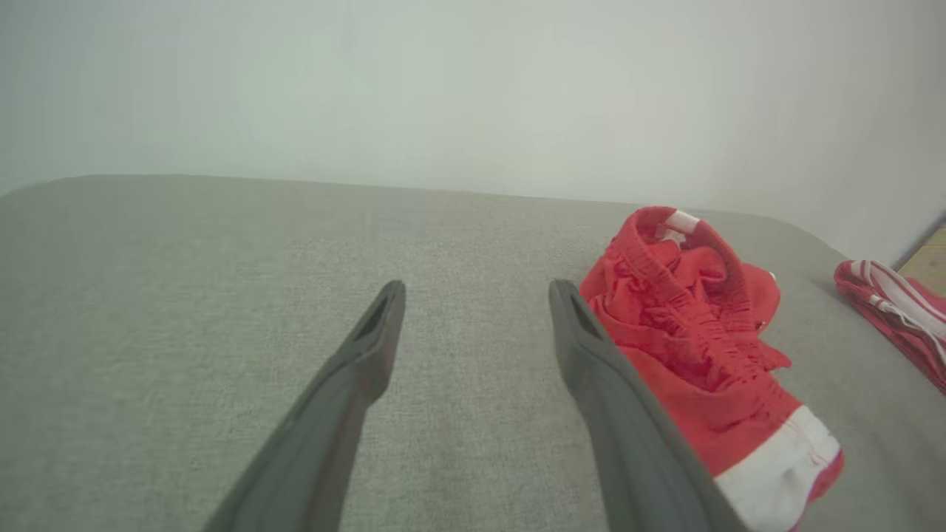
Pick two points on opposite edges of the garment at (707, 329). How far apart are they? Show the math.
True size ≈ 17.3 cm
Opposite edges: (628, 218), (824, 491)
Size in pixels = sqrt((824 - 628)^2 + (491 - 218)^2) = 336 px
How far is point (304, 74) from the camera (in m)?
0.473
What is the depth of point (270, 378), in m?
0.198
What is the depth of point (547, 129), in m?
0.585
